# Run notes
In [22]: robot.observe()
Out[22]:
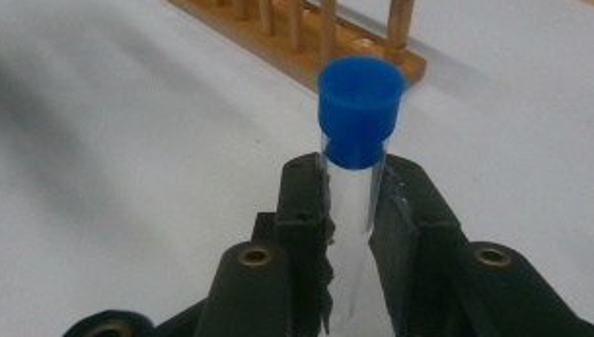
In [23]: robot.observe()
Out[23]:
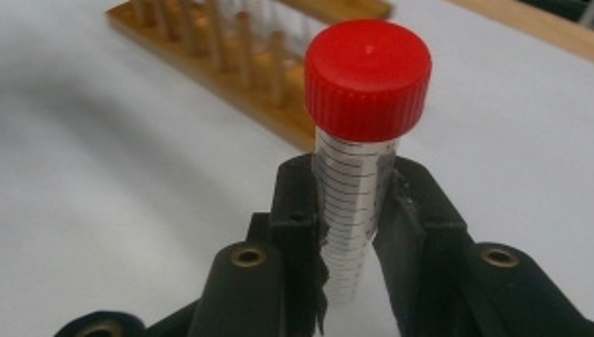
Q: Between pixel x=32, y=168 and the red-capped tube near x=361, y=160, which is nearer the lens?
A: The red-capped tube near x=361, y=160.
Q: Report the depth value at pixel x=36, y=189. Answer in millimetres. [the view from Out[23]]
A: 263 millimetres.
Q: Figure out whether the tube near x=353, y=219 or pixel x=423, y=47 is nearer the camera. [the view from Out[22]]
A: The tube near x=353, y=219.
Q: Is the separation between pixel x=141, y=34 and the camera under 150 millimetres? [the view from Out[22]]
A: No.
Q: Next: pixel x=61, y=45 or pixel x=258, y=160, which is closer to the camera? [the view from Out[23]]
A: Pixel x=258, y=160.
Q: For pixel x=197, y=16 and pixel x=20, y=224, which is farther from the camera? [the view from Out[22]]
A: Pixel x=197, y=16.
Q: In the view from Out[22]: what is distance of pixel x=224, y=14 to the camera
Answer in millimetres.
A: 338 millimetres.
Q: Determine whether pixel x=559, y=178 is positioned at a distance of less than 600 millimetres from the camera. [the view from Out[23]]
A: Yes.
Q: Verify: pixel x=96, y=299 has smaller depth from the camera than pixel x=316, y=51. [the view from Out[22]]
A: Yes.
